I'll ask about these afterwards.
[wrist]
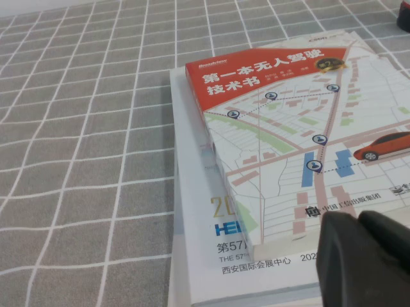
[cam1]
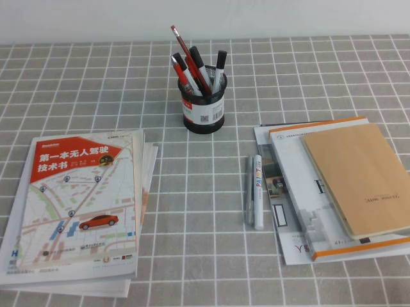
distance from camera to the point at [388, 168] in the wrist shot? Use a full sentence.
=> In camera coordinates, the point at [388, 168] in the wrist shot has a depth of 25.6 cm.
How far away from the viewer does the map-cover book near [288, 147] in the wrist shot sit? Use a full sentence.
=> The camera is separated from the map-cover book near [288, 147] in the wrist shot by 28.6 cm.
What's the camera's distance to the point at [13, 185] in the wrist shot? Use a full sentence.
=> The range from the camera to the point at [13, 185] in the wrist shot is 35.1 cm.
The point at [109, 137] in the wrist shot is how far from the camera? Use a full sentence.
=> The depth of the point at [109, 137] in the wrist shot is 38.8 cm.
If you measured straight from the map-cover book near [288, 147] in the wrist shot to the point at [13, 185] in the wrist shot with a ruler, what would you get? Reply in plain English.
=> Straight-line distance, the map-cover book near [288, 147] in the wrist shot to the point at [13, 185] in the wrist shot: 24.4 cm.
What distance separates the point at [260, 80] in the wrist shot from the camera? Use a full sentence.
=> The scene depth at the point at [260, 80] in the wrist shot is 36.0 cm.
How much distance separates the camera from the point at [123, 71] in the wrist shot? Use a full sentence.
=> Along the camera's viewing axis, the point at [123, 71] in the wrist shot is 49.2 cm out.
